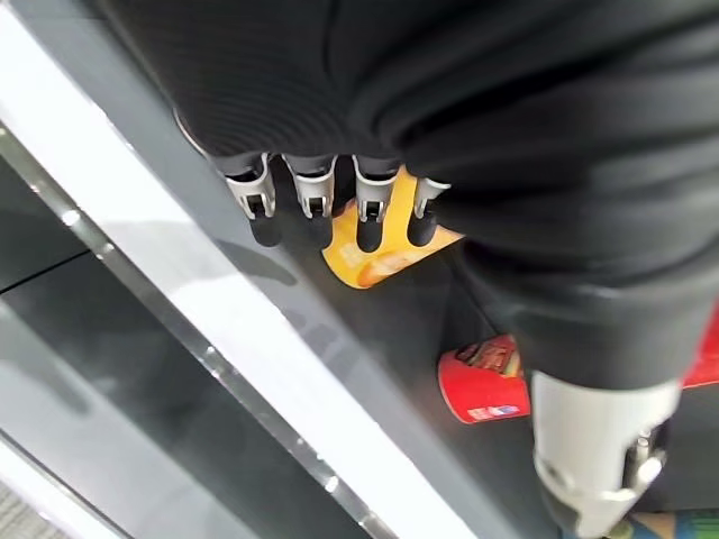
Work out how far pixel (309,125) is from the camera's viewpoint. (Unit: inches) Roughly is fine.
about 3 inches
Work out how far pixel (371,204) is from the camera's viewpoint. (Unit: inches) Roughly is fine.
about 7 inches
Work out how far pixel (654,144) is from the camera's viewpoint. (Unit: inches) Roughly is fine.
about 2 inches
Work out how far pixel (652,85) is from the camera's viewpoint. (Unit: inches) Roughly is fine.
about 2 inches
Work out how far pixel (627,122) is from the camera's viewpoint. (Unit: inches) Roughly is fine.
about 2 inches
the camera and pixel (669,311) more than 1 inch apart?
yep
